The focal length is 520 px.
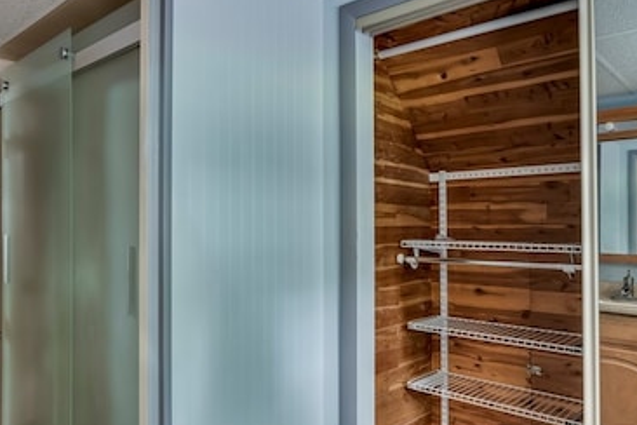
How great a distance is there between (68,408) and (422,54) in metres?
2.18

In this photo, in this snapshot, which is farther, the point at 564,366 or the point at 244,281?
the point at 564,366

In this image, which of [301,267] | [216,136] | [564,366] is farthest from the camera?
[564,366]

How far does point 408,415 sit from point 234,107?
1.81m

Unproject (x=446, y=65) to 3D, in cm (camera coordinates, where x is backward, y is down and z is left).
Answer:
(-242, -63, -53)

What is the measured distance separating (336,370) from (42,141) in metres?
1.68

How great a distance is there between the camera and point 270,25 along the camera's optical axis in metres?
1.97

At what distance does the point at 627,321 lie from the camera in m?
1.78

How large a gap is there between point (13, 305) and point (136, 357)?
107 cm

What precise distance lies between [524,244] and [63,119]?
209cm

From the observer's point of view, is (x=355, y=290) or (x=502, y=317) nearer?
(x=355, y=290)

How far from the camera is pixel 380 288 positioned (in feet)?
8.24

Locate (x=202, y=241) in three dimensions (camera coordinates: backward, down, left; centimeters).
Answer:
(-168, 10, 39)

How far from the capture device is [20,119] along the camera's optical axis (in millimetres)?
2389

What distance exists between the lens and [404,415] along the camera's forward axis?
2.67 metres

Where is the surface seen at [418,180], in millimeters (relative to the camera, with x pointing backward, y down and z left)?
(-2830, -160, -492)

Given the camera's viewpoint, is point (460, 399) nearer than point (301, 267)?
No

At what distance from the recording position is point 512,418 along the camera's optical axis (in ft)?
8.70

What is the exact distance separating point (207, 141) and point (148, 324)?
24.9 inches

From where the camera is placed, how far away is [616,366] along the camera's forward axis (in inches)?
69.4

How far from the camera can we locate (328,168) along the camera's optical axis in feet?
7.13

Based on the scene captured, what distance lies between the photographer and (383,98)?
2518 mm

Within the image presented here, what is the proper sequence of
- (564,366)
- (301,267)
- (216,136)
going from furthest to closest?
(564,366), (301,267), (216,136)
